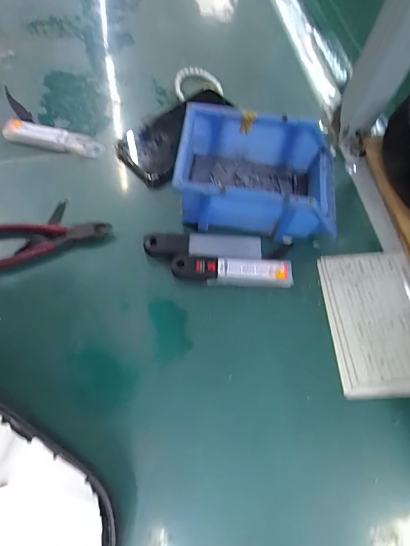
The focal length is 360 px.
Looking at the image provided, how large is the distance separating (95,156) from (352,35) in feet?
1.738

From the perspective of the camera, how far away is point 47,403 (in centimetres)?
33.4

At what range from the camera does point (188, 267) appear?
0.386m

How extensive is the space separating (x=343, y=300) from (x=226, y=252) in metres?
0.137

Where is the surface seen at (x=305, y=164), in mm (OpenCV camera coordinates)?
(123, -134, 441)

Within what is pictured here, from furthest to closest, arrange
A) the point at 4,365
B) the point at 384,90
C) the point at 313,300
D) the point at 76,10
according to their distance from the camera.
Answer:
the point at 76,10, the point at 384,90, the point at 313,300, the point at 4,365

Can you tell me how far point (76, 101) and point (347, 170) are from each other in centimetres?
38.7

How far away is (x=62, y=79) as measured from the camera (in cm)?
52.3

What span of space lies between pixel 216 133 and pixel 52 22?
384 millimetres

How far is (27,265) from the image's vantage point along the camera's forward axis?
1.280 feet

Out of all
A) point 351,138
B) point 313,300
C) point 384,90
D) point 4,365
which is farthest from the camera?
point 351,138

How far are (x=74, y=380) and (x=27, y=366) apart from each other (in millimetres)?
47

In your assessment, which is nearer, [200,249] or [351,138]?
[200,249]

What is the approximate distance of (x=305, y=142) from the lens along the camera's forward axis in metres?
0.422

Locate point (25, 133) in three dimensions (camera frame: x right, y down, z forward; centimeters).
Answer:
(-22.8, -17.6, 45.5)

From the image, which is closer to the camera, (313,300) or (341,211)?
(313,300)

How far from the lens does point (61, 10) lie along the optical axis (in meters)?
0.598

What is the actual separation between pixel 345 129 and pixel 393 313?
0.847 feet

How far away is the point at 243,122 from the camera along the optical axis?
0.409 meters

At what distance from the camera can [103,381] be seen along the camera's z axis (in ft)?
1.141

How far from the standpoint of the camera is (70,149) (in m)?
0.457

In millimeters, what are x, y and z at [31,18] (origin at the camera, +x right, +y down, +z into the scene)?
(-281, -412, 582)

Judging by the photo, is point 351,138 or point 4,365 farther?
point 351,138
